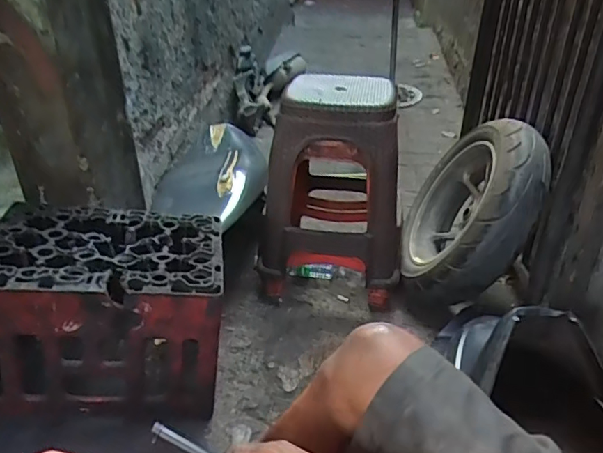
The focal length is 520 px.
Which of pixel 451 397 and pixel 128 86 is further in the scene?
pixel 128 86

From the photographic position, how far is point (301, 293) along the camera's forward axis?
1434 mm

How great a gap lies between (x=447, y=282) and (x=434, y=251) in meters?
0.280

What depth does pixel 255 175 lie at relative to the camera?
1.441 meters

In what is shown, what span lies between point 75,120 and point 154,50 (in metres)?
0.575

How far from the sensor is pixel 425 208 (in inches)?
58.03

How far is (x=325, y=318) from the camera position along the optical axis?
131.4 cm

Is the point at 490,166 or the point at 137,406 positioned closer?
the point at 137,406

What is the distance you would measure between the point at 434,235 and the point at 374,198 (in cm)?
29.8

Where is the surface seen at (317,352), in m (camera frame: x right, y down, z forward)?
(0.037, 0.283, 1.160)

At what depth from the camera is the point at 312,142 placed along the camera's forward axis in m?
1.216

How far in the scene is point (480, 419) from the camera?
0.419 metres

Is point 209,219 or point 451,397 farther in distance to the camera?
point 209,219

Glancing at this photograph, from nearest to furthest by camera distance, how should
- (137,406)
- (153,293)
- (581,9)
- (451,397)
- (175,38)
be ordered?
1. (451,397)
2. (153,293)
3. (137,406)
4. (581,9)
5. (175,38)

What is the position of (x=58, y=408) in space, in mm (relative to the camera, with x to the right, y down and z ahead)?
(-416, 312, 884)

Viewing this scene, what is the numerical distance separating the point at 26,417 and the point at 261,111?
1.888 m

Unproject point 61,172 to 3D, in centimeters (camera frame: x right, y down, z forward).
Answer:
(-49.0, -11.0, 105.3)

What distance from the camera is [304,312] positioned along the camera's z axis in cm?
134.7

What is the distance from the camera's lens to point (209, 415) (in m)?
0.935

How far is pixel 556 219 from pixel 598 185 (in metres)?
0.196

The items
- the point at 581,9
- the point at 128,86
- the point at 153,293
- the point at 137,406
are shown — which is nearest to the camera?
the point at 153,293

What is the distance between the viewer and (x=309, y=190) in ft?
5.280

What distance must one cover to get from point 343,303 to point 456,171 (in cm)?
48.8
